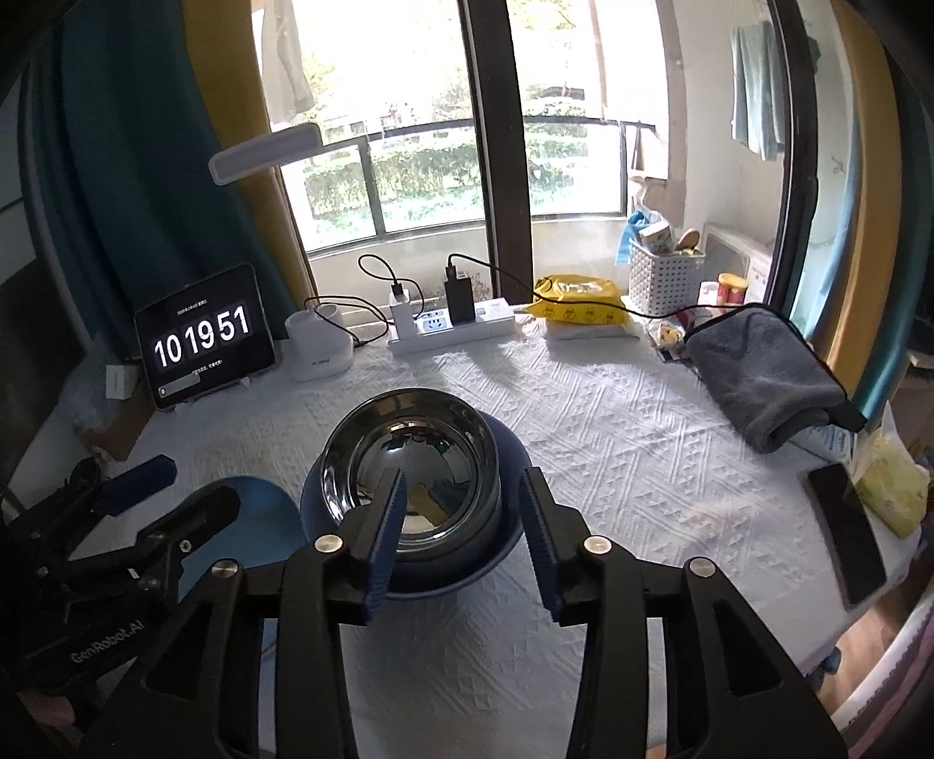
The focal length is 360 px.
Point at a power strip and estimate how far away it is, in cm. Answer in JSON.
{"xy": [494, 314], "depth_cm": 52.6}
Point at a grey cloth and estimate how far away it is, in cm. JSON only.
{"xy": [753, 362], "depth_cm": 34.1}
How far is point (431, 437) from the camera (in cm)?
24.6
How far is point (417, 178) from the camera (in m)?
1.734
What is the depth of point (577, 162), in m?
1.771
